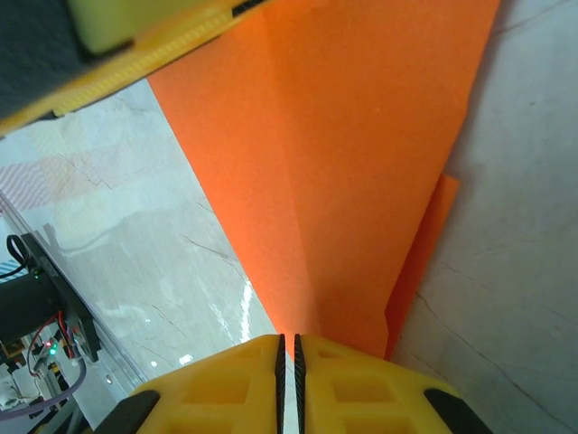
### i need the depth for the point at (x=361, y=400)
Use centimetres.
approx. 7.1 cm

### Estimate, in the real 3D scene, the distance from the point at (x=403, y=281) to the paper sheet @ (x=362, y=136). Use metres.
approx. 0.030 m

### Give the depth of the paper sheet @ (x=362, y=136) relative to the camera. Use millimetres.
approx. 66 mm

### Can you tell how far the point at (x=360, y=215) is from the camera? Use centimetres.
approx. 7.3 cm

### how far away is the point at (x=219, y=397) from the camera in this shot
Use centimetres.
approx. 7.2 cm

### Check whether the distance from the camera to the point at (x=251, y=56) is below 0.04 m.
nope

